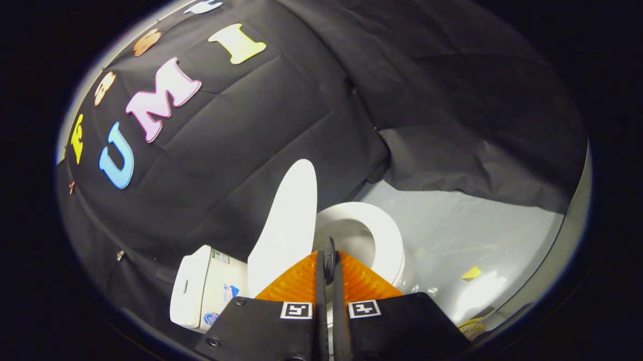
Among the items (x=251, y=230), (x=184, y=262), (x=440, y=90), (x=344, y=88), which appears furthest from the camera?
(x=251, y=230)

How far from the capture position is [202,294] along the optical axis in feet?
0.94

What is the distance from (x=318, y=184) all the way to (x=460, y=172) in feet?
2.25

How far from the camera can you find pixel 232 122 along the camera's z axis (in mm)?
635

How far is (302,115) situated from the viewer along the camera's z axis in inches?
28.68

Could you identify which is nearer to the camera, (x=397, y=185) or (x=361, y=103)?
(x=361, y=103)

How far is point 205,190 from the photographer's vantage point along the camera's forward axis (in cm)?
68.6

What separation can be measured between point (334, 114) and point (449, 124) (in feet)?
1.65

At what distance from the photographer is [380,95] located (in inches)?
29.29

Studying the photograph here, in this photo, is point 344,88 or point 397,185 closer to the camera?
point 344,88

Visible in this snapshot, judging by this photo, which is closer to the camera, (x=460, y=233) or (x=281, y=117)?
(x=460, y=233)

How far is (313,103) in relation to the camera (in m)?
0.73

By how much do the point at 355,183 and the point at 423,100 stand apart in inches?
22.75

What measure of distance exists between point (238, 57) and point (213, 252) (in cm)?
83.7

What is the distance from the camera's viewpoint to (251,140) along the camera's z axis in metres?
0.69

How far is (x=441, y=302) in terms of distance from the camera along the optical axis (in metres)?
0.35

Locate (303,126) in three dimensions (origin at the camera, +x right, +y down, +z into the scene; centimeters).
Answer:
(-7.8, -26.0, 74.7)

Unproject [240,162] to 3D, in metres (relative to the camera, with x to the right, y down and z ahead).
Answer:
(-0.330, -0.083, 0.702)

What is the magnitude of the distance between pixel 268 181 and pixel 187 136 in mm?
418

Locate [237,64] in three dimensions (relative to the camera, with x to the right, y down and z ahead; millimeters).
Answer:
(-349, -541, 549)

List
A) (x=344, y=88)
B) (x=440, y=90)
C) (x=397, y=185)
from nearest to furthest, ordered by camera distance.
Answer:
(x=440, y=90) < (x=344, y=88) < (x=397, y=185)

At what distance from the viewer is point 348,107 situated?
31.45 inches

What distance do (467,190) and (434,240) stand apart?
0.999 feet
